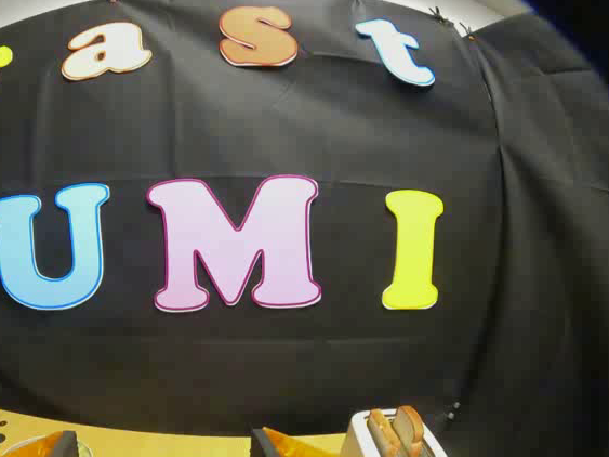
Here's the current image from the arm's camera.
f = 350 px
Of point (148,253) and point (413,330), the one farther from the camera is point (413,330).
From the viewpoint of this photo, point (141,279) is 687 mm away.
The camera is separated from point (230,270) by 728 mm.
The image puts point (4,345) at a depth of 597 mm.
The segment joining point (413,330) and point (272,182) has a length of 509 mm.
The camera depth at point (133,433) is 616 mm.
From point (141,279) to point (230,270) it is 196 mm.
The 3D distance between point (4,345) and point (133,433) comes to 430 mm.
